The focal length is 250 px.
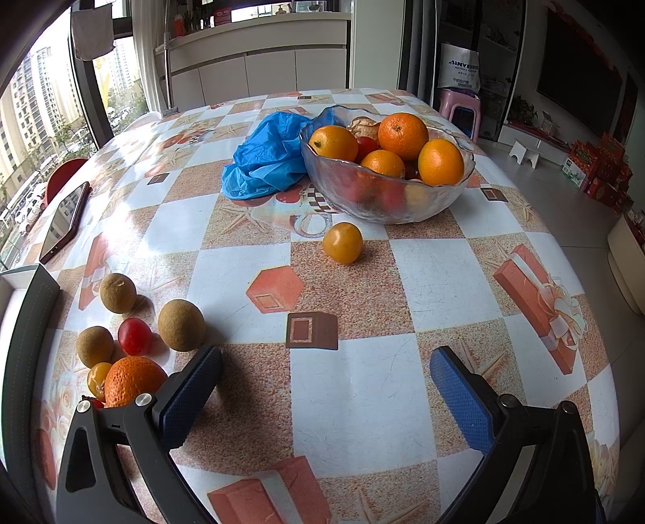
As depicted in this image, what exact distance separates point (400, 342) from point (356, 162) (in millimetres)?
126

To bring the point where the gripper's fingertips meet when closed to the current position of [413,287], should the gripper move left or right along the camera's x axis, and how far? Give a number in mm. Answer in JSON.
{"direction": "right", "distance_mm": 51}

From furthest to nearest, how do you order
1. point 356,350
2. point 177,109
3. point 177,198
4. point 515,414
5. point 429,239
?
point 177,109 → point 177,198 → point 429,239 → point 356,350 → point 515,414

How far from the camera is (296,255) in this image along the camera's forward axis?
0.150 metres

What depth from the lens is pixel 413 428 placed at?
9.2cm

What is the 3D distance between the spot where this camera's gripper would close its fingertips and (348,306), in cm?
2.2

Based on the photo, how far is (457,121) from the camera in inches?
46.51

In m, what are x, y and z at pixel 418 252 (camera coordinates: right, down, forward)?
(0.060, -0.015, 0.152)

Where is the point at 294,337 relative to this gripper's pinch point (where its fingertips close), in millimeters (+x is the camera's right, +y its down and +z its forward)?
(-15, -4, -11)

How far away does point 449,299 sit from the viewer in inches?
5.16

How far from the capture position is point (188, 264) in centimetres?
14.7

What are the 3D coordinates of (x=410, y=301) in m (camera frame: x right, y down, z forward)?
(0.047, 0.014, 0.131)

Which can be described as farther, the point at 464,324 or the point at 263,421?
the point at 464,324

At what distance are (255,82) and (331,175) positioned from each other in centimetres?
147.2

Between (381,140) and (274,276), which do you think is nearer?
(274,276)

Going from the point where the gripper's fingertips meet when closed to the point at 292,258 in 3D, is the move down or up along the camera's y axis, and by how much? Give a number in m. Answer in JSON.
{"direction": "up", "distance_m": 0.045}

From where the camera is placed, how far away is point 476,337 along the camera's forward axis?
4.56 inches

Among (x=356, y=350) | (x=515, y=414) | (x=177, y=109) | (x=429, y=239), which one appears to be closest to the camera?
(x=515, y=414)

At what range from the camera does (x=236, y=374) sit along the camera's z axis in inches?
4.21

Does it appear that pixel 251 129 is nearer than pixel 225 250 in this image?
No

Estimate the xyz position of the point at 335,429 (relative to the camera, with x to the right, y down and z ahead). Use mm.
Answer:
(5, 67, 94)

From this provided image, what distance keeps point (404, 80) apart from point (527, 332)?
4.803 feet

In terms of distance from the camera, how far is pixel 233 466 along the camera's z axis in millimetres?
80

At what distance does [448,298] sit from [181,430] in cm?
14.5

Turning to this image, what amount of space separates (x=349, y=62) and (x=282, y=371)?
1.558 metres

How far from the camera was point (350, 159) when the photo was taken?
156 mm

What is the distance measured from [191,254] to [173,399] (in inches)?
4.38
